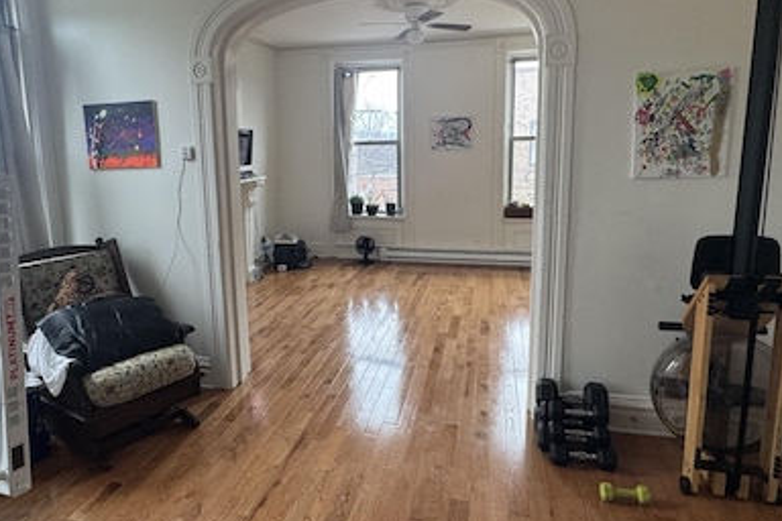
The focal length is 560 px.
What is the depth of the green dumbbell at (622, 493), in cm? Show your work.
Edge pixels: (597, 491), (652, 496)
Real span ≈ 23.0 cm
Span in the image = √((652 - 597)² + (496 - 491)²) = 55 px
Distance from the camera = focal length × real span / span in the image = 560 × 23.0 / 55 = 234.2 cm
